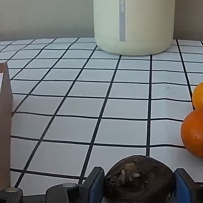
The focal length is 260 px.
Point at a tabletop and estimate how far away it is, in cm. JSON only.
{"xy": [126, 94], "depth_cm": 28.4}
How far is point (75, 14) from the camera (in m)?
0.484
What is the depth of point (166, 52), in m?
0.402
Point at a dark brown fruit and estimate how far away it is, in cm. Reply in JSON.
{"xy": [139, 191], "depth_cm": 12.7}
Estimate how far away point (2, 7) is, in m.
0.478
